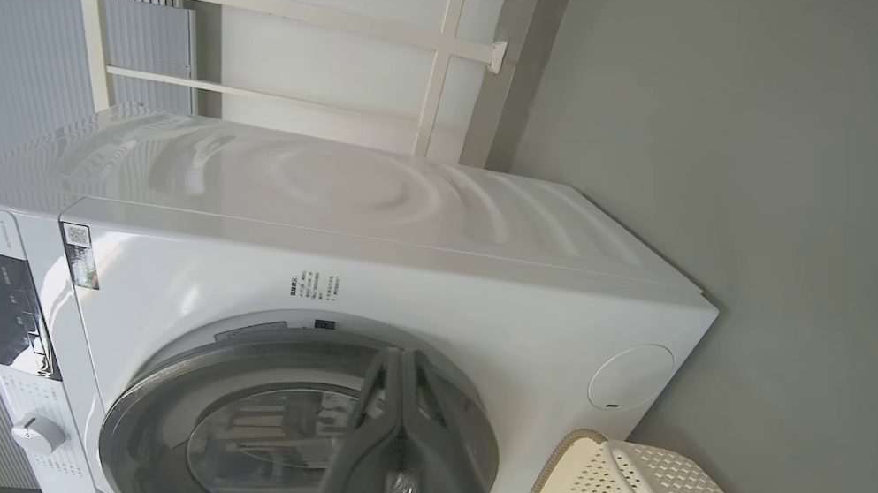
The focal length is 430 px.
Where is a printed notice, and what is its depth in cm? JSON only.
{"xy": [316, 285], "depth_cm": 40.3}
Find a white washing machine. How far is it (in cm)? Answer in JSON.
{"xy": [198, 257], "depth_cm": 38.1}
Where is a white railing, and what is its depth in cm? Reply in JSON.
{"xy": [442, 42], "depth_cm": 96.8}
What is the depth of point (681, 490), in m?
0.401
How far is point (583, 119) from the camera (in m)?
0.780
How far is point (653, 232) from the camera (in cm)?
58.5
